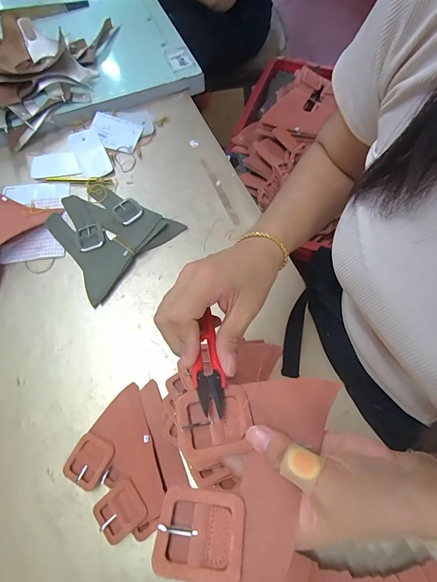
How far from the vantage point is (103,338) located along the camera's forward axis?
45.8 cm

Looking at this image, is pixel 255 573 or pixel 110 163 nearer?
pixel 255 573

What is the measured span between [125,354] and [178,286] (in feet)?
0.768

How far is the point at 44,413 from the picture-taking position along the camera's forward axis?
1.394 ft

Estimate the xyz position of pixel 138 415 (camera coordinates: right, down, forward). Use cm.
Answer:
(-9.9, 15.5, 41.1)

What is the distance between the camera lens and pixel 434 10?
0.185 m

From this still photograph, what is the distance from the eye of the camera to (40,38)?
1.964ft

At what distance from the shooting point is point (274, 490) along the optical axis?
21.7cm

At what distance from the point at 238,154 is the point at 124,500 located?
2.349 feet

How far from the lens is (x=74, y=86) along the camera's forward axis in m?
0.612

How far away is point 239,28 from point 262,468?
101.1cm

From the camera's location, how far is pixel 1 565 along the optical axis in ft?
1.193

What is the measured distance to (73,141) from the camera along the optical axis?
593 millimetres

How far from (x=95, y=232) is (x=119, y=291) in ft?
0.354

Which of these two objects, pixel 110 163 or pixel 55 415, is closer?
pixel 55 415

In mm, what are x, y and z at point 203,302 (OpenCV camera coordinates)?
(-11, 8, 240)

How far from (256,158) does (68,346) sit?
0.540 m

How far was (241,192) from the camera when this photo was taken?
1.803ft

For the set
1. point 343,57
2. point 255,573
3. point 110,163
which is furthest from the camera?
point 110,163

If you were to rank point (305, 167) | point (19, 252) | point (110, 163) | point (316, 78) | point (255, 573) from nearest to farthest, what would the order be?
1. point (255, 573)
2. point (305, 167)
3. point (19, 252)
4. point (110, 163)
5. point (316, 78)

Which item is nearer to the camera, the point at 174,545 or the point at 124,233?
the point at 174,545

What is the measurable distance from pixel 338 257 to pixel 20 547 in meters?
0.464

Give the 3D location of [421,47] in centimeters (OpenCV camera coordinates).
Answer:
(12.1, -14.5, 19.8)
